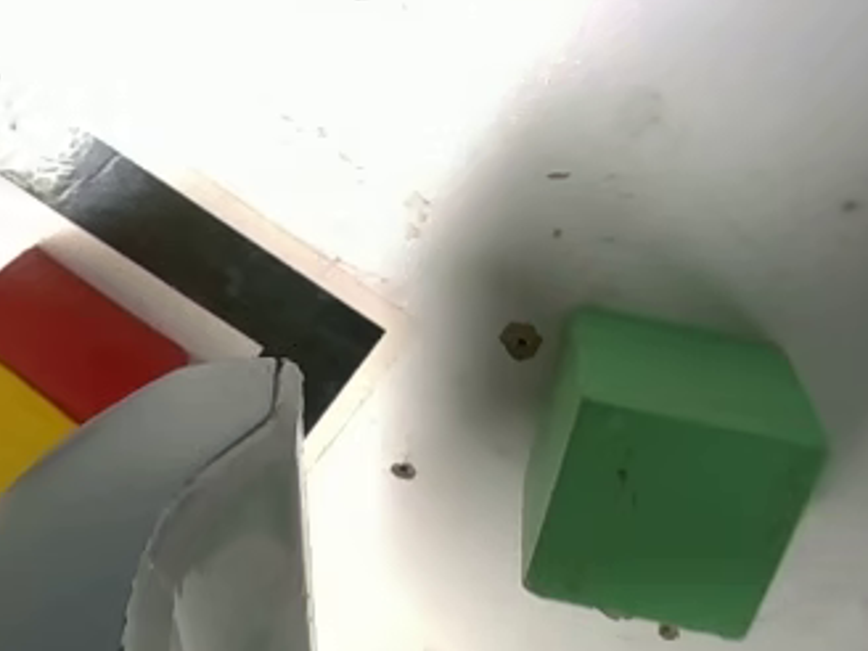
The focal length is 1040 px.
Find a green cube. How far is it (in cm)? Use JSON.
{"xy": [681, 440], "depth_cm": 16.2}
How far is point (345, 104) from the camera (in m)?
0.18
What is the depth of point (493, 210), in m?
0.19
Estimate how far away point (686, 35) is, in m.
0.17
